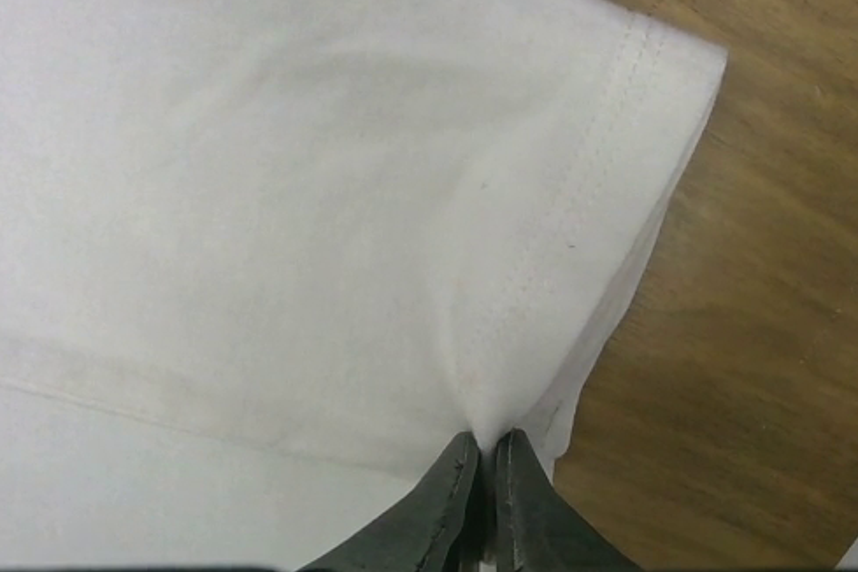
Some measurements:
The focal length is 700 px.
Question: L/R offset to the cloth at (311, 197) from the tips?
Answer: 3.4 cm left

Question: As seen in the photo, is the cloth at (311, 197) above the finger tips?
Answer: yes

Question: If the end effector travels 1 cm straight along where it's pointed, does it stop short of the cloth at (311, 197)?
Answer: yes

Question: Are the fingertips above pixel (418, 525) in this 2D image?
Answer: yes

